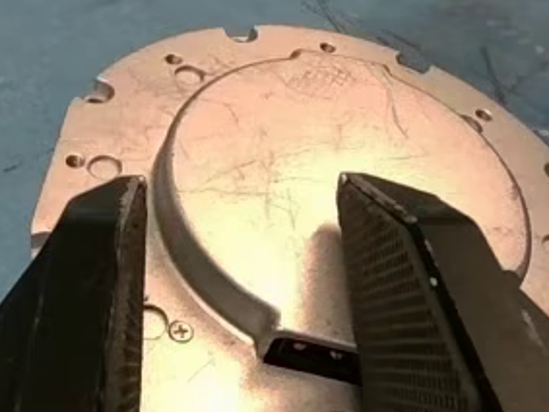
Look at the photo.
i need the depth for the surface at (200, 255)
1) 365 mm
2) 192 mm
3) 695 mm
4) 101 mm
4) 101 mm
Looking at this photo, is the surface at (392, 94) farther from the camera than the surface at (255, 331)?
1) Yes
2) No
1) Yes
What's the distance from my viewpoint to the surface at (344, 166)?
1) 116 mm
2) 74 mm
1) 116 mm
Would you say the surface at (105, 20) sits under 480 mm away from the camera?
1) No
2) Yes
2) Yes
The surface at (328, 61) to the surface at (105, 20), how far?
1) 164 mm
2) 103 mm
2) 103 mm
Guess how far the surface at (398, 179) is from the lens.
1) 82 mm
2) 117 mm
3) 166 mm
2) 117 mm
